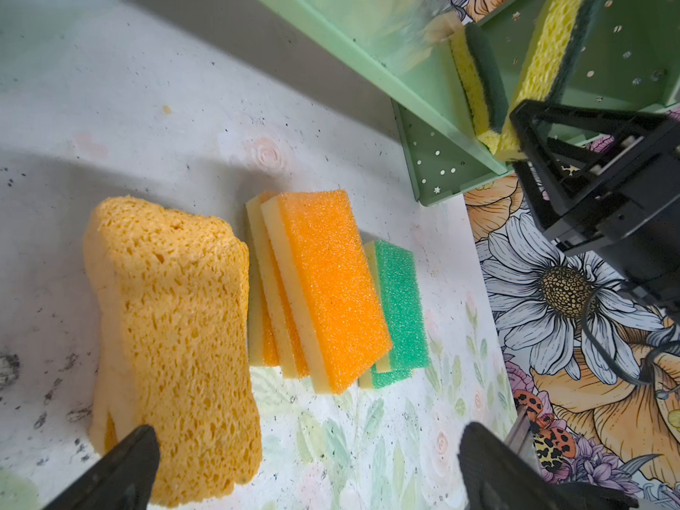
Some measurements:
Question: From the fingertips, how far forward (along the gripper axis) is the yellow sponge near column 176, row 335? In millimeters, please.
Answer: 40 mm

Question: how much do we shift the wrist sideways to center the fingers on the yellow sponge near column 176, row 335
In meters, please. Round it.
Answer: left by 0.05 m

